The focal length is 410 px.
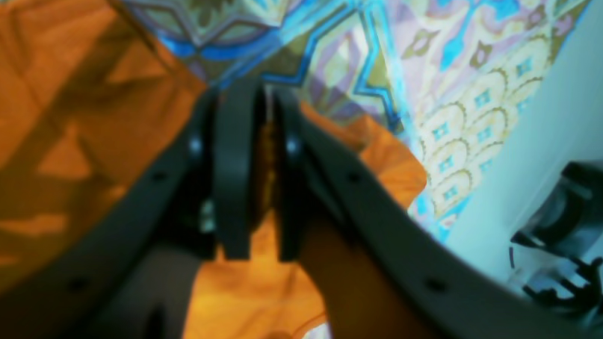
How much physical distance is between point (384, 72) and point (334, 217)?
12.5 centimetres

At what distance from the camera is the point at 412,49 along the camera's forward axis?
0.619 feet

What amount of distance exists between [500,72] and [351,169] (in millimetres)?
180

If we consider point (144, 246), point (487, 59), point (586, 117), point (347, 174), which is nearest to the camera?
point (144, 246)

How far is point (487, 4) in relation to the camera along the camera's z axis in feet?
0.651

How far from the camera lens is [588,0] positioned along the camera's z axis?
0.238 metres

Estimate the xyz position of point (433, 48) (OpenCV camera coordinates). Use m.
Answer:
(0.060, -0.056, 0.195)

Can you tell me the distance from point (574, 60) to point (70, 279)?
0.298m

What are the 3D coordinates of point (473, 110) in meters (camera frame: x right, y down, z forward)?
(0.094, -0.034, 0.238)

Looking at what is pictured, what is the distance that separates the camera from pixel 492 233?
1.123 feet

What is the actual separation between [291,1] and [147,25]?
0.172 feet

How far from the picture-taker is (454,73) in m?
0.213

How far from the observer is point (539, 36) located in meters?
0.232

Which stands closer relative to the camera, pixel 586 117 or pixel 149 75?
pixel 149 75

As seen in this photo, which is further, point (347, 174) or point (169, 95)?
point (169, 95)

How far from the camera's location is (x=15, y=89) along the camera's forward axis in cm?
10.5

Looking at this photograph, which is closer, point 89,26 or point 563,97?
point 89,26

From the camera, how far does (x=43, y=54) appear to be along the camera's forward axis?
0.103 meters

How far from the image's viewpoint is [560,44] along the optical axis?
0.246 m

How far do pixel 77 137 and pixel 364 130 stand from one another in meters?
0.125

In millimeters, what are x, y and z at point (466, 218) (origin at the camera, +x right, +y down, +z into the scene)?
(114, 33, 306)

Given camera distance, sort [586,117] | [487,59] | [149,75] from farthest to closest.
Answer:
[586,117] → [487,59] → [149,75]

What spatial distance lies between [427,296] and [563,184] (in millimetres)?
339
